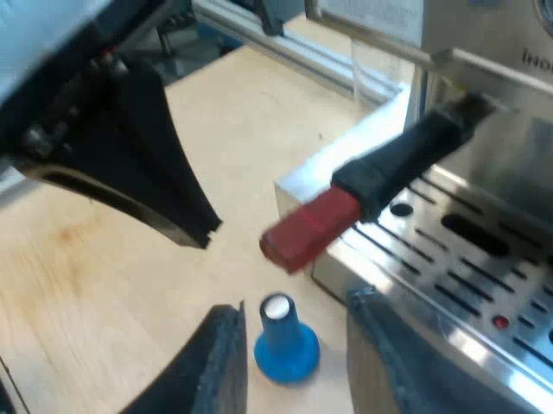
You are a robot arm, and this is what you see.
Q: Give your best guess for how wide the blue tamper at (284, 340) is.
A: approx. 46 mm
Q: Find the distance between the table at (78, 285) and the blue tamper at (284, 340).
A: approx. 219 mm
